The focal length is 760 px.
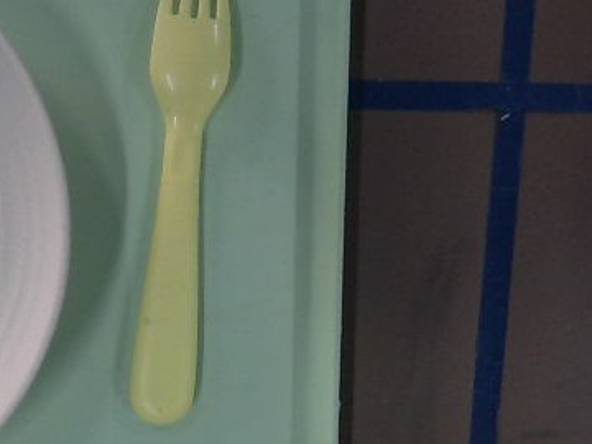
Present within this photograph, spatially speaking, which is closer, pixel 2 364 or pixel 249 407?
pixel 2 364

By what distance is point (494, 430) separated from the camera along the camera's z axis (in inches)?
10.68

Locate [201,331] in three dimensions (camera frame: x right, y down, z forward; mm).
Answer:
(-32, 37, 258)

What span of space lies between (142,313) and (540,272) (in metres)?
0.136

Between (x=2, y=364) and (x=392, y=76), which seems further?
(x=392, y=76)

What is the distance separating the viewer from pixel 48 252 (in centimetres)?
23.6

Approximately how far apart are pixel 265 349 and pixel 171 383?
0.034m

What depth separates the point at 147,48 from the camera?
254mm

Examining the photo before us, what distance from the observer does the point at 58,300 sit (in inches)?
9.15

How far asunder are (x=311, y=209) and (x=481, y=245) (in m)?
0.059

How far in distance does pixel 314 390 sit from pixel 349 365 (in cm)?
1.6

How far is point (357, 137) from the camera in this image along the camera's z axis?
0.861ft

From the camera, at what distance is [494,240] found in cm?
26.8

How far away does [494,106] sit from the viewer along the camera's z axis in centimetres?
26.7

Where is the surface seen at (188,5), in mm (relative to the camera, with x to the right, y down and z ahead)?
(-35, -69, 248)

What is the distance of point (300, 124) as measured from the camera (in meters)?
0.259

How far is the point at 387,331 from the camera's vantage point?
266mm

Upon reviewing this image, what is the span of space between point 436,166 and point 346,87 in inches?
1.64

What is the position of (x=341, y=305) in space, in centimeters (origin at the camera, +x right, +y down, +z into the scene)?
(1.5, 2.8, 25.6)

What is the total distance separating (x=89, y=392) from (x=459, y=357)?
0.129 m

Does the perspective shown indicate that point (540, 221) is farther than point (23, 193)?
Yes
